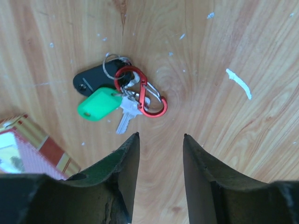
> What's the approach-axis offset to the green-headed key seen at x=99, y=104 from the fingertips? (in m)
0.029 meters.
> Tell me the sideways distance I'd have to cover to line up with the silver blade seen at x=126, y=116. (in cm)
Left: 3.1 centimeters.
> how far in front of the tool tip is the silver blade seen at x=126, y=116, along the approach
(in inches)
1.2 inches.
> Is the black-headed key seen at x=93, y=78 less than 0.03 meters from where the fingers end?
No.
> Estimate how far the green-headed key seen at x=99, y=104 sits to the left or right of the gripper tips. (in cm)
Left: 5.1 centimeters.
